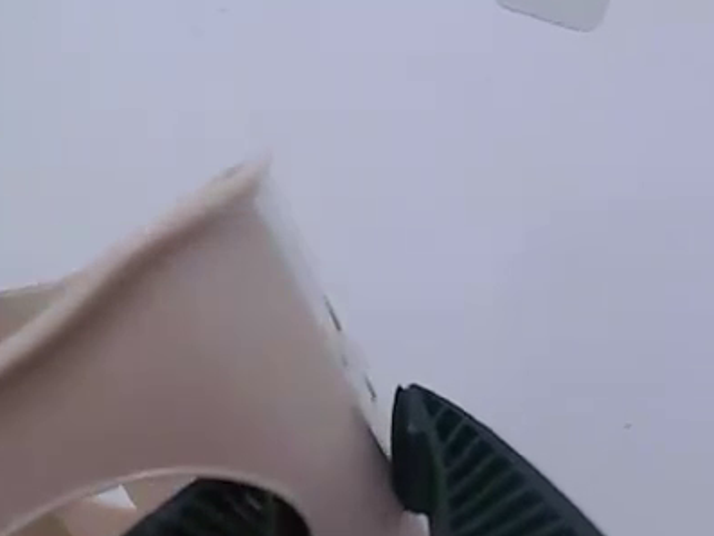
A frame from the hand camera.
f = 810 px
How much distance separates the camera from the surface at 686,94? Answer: 38.5 centimeters
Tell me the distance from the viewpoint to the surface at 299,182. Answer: 44.2 centimeters
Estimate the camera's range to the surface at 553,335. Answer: 42.1 centimeters
